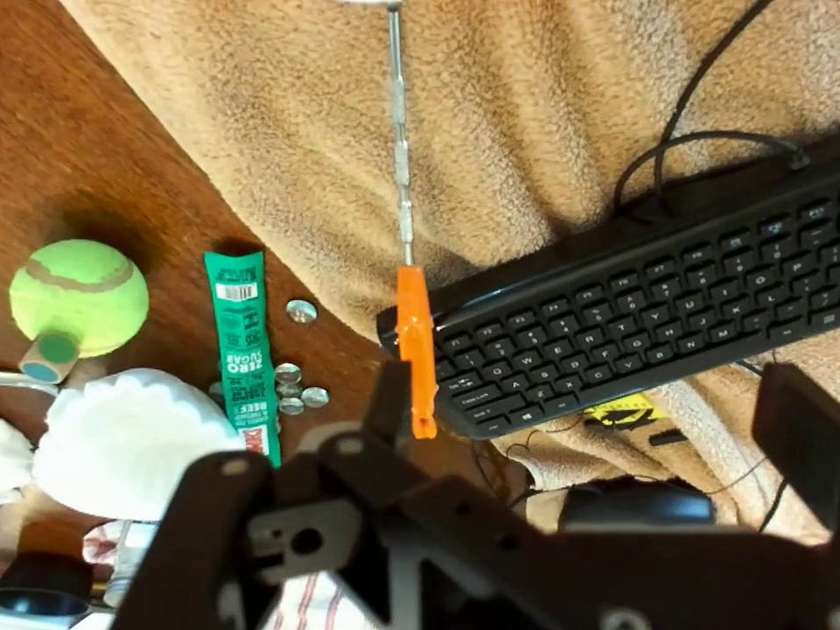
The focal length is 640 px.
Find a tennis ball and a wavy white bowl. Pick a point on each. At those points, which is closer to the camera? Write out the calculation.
Tennis ball: at (84, 303), depth ≈ 32.2 cm
Wavy white bowl: at (131, 447), depth ≈ 42.9 cm
Depths: 32.2 < 42.9
Answer: tennis ball
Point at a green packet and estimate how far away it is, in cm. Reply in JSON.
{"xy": [247, 358], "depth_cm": 40.9}
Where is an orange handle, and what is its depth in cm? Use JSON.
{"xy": [417, 345], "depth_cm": 31.9}
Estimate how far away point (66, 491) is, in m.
0.444
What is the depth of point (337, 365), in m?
0.445
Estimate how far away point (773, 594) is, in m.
0.084
